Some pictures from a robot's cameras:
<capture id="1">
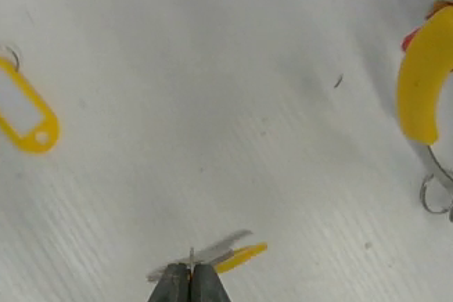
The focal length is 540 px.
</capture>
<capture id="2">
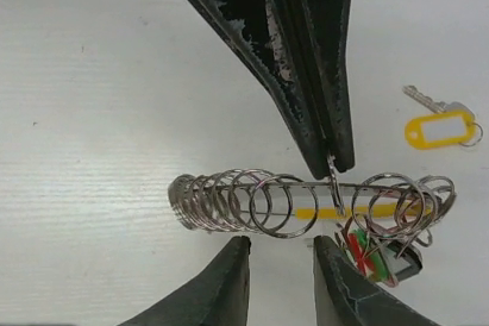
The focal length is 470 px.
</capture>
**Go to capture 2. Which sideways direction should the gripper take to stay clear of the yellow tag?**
left

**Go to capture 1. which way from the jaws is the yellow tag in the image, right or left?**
left

